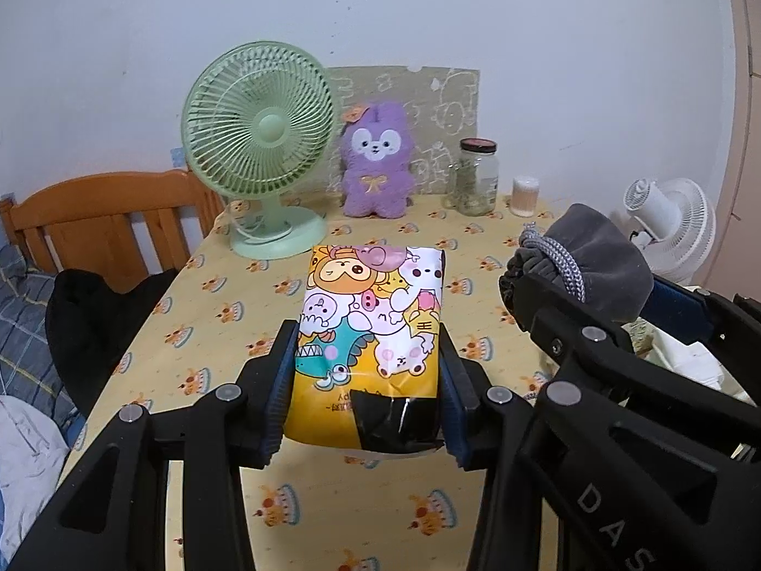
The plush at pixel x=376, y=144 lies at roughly 60.6 centimetres from the camera.
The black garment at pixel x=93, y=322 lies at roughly 60.5 centimetres from the camera.
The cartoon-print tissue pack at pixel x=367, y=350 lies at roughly 10.0 centimetres from the camera.
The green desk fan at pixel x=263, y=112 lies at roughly 38.2 centimetres from the camera.
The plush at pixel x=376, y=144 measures 12.6 centimetres across.
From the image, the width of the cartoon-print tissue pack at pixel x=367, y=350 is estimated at 4.4 centimetres.
